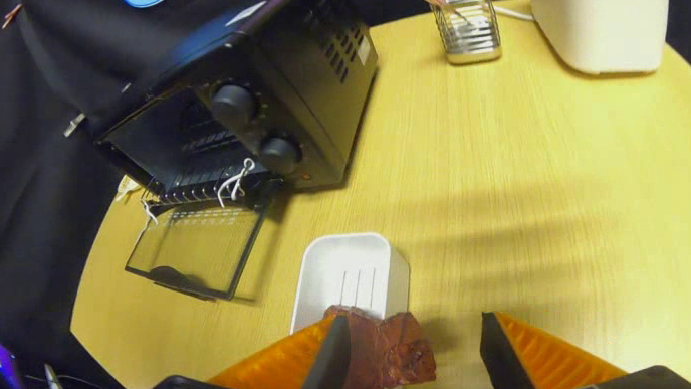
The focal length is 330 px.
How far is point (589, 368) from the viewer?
6.9cm

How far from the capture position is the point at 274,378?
0.303 feet

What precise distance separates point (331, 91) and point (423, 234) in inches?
6.92

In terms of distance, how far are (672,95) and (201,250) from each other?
1.886 ft

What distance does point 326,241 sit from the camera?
24.1 centimetres

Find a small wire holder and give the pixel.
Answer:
(467,22)

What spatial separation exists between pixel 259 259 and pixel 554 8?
1.408ft

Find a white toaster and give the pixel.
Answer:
(598,4)

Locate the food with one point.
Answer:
[387, 354]

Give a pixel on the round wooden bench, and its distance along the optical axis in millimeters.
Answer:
(558,195), 213 millimeters

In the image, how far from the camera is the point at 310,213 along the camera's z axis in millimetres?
329

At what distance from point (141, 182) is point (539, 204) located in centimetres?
49.4

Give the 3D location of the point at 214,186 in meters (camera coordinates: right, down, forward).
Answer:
(-0.160, -0.010, 0.378)

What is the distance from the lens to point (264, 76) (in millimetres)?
223

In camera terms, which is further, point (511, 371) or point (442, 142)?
point (442, 142)

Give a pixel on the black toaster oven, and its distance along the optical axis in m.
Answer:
[258,84], 0.227 m

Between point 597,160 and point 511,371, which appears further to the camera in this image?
point 597,160

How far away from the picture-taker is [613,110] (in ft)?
0.744

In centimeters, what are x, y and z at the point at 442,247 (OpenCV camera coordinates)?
(7.2, 4.7, 23.8)

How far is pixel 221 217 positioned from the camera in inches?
15.57

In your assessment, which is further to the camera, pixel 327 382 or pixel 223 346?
pixel 223 346

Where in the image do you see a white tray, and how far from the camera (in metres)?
(351, 277), 0.246 metres

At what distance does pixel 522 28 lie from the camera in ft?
1.211
